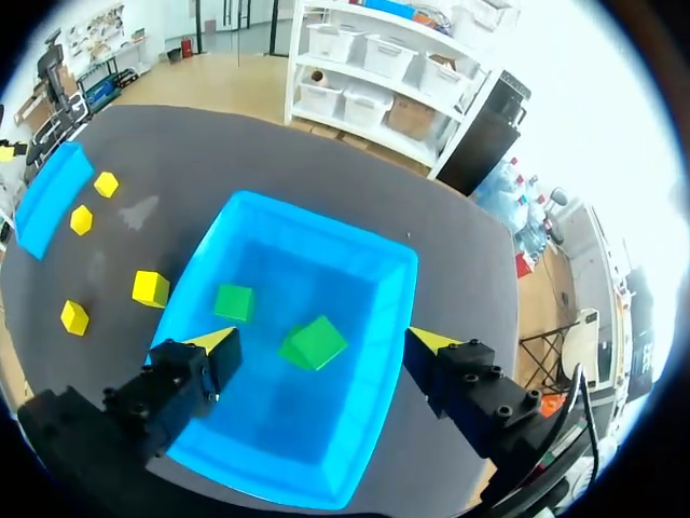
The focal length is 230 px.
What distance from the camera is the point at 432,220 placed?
0.301 meters

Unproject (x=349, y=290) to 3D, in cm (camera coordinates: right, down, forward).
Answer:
(1.9, 3.9, 23.0)

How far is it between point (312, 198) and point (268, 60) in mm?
3056

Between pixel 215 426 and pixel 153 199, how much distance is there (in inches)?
11.65

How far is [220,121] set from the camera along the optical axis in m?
0.333

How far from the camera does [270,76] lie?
1.826m

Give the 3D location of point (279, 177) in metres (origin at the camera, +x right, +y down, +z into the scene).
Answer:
(-0.069, -0.100, 0.289)

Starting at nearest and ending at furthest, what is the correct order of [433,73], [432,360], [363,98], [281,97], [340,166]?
[432,360] < [340,166] < [433,73] < [363,98] < [281,97]

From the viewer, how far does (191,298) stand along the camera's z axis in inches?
6.03

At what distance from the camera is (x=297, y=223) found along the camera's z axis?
0.189 metres

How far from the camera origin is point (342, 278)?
0.767 feet

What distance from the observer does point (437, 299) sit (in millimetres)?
249

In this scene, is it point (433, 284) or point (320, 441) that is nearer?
point (320, 441)

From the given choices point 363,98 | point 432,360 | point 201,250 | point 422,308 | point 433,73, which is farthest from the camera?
point 363,98

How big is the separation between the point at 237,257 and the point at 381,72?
1274 mm

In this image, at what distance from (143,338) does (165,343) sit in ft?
0.604

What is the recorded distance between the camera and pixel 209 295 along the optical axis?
0.186 meters

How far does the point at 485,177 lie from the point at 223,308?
1642 millimetres

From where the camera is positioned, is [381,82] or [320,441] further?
[381,82]

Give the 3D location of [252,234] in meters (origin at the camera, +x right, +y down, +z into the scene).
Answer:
(-0.081, -0.018, 0.226)

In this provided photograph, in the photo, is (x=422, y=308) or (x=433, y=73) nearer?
(x=422, y=308)

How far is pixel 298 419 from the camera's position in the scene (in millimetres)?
166

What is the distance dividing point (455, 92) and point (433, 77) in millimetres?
140
